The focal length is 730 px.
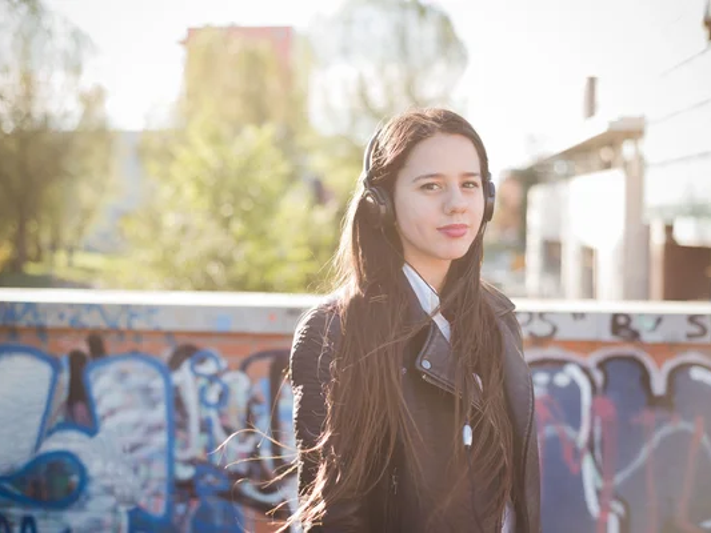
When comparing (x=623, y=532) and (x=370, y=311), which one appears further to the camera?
(x=623, y=532)

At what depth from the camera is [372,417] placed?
6.26ft

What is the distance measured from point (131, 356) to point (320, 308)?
2808mm

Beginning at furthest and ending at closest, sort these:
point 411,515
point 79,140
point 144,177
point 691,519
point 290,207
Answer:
point 144,177 > point 79,140 > point 290,207 > point 691,519 > point 411,515

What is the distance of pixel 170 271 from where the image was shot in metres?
16.8

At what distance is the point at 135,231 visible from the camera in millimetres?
18262

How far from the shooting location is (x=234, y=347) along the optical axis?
4.44 metres

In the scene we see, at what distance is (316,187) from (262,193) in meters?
30.7

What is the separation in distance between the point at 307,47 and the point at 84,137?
11141 mm

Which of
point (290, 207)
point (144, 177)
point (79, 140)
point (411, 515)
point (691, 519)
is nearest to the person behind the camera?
point (411, 515)

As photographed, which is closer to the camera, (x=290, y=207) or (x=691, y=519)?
(x=691, y=519)

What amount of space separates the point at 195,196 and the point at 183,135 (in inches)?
626

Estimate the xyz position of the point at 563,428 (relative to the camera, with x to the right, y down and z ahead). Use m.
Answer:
(1.22, 0.95, 4.29)

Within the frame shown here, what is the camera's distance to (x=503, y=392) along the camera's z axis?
2120 mm

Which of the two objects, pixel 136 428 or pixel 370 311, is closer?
pixel 370 311

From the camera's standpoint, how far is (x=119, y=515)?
4.46 metres

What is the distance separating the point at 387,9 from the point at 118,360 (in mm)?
32676

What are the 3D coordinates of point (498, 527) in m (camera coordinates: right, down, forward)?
(0.39, 0.72, 2.01)

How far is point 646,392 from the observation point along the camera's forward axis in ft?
14.0

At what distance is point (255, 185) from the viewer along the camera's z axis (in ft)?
57.7

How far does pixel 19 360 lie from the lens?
455 cm

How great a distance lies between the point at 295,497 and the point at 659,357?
2.30 metres

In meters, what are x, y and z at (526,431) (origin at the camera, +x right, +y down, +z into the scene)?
(0.49, 0.47, 2.09)
